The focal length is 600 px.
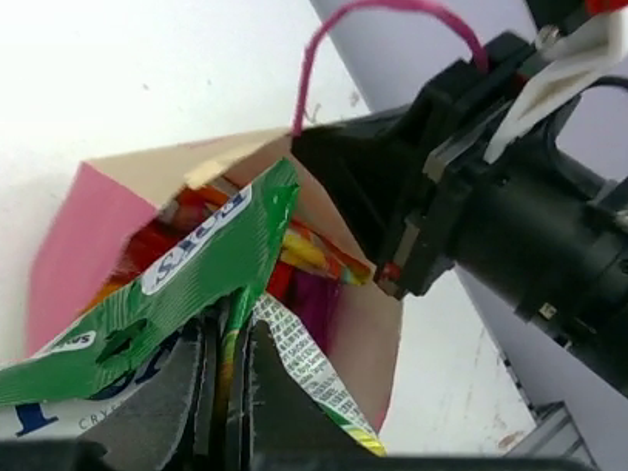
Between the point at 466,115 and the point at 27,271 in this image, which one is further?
the point at 27,271

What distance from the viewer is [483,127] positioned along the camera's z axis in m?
0.202

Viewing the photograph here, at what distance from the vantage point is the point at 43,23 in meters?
0.572

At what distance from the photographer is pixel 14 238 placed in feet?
1.566

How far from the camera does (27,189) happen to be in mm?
499

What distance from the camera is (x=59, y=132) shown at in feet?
1.760

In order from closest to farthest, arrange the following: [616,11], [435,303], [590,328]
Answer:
[616,11]
[590,328]
[435,303]

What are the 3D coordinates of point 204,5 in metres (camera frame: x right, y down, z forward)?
(-0.127, -0.265, 0.697)

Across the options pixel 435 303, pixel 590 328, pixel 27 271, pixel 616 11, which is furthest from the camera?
pixel 435 303

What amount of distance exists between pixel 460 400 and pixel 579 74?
21.91 inches

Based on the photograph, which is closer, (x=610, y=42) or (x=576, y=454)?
(x=610, y=42)

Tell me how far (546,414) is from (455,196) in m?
0.637

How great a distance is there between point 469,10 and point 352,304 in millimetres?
483

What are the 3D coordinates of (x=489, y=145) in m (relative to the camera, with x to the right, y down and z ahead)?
(0.055, -0.028, 0.198)

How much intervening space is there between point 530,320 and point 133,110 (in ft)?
1.556

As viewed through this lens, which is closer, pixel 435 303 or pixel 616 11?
pixel 616 11

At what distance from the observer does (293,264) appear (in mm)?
360

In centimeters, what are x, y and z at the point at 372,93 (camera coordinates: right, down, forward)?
(7.6, -18.8, 82.0)

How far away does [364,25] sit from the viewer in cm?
82.6

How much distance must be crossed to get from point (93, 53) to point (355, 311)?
39.9 cm

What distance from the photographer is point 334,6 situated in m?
0.847

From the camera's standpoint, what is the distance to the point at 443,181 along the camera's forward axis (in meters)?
0.199

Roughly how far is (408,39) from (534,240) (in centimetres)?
63.6
